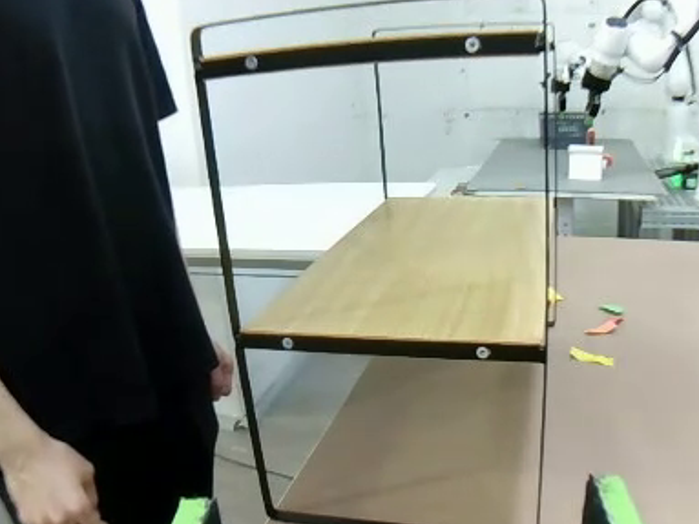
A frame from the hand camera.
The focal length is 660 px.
Operator: Straight-line distance, the spot at pixel column 50, row 461 to the shelf at column 404, row 271? Tell me briefly.
Robot: approx 39.4 cm
Operator: Measure the straight-line distance from the spot at pixel column 64, row 278 to the black shirt at column 2, row 134. Tell me briefly.
Robot: They're about 15.3 cm apart.
Operator: Distance of the spot at pixel column 490, row 97 from the lens? Tell me briefly.
Robot: Around 342.4 cm.
Operator: Work out how far the black shirt at column 2, row 134 is from the camera's viewpoint. Tell me briefly.
Robot: Around 55.1 cm.
Operator: Please tell me the depth of the shelf at column 404, row 271 as seen from the camera. Tell me briefly.
Robot: Estimated at 52.0 cm.
